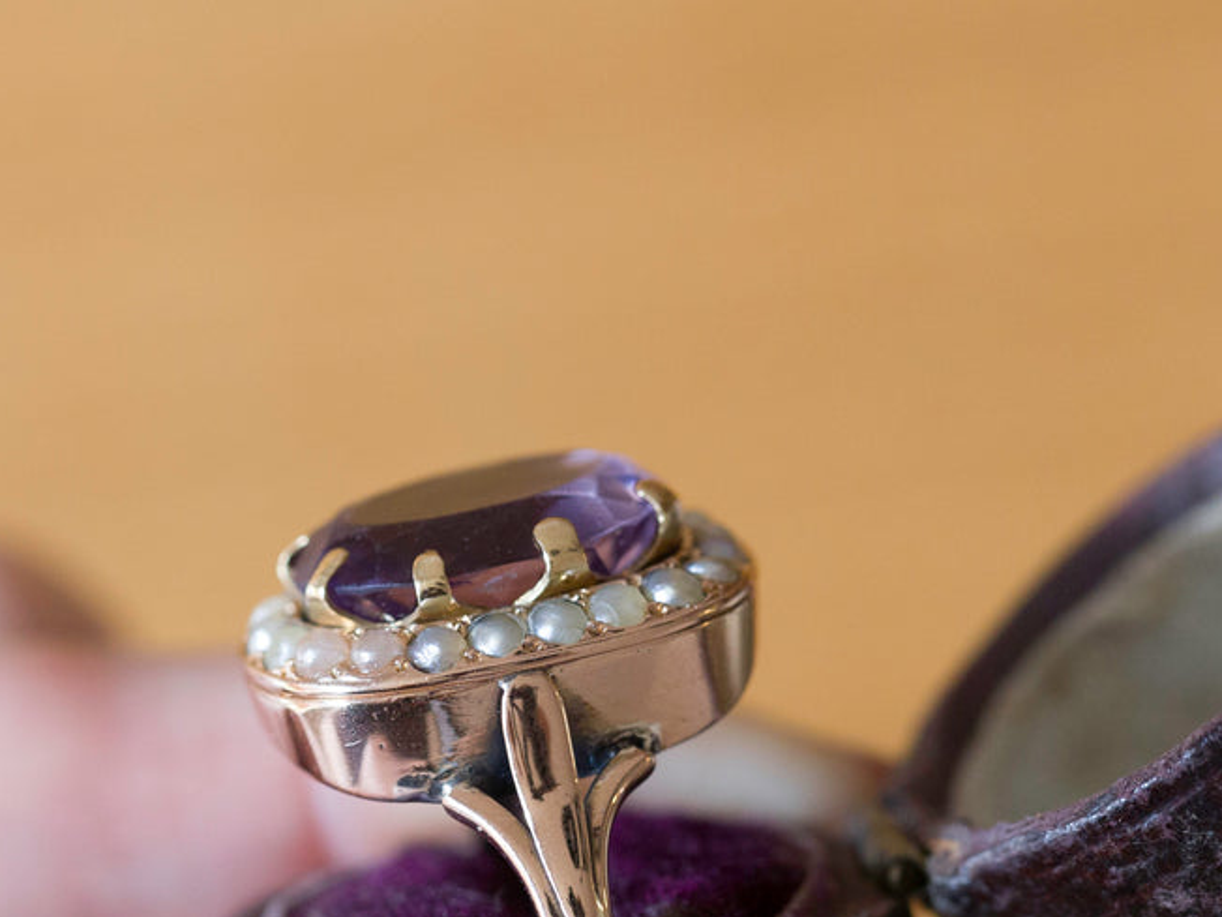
The distance from the purple gemstone at <480, 531> to the ring at <508, 657> is 0.8 cm.
The z-distance from the camera to the ring is 10.0 cm.
Between the surface at <310, 679> and the surface at <1093, 625>, the more distant from the lens is the surface at <1093, 625>.
The image puts the purple gemstone at <480, 531> at a depth of 10.5 cm.
From the viewpoint of this photo, the surface at <544, 546> is 10.3 cm away.
The surface at <310, 679> and the surface at <544, 546> sit about 1.1 cm from each other.
